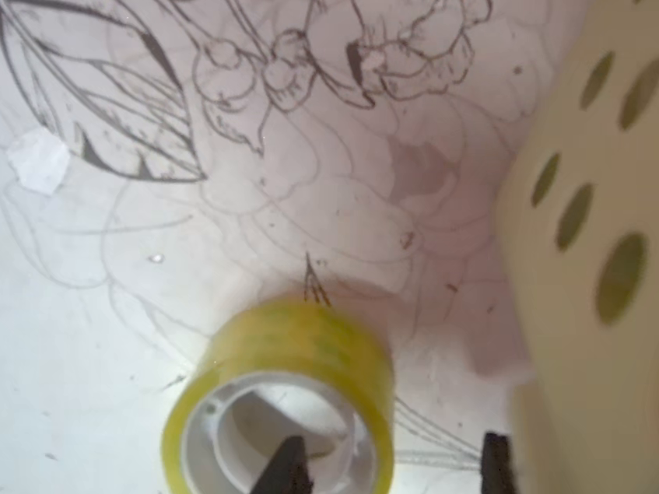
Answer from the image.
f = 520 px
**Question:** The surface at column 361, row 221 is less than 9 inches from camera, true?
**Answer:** yes

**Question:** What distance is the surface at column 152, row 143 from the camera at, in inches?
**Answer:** 4.1 inches

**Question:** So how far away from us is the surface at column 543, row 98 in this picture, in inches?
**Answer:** 3.6 inches

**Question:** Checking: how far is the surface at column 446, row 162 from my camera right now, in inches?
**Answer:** 3.8 inches

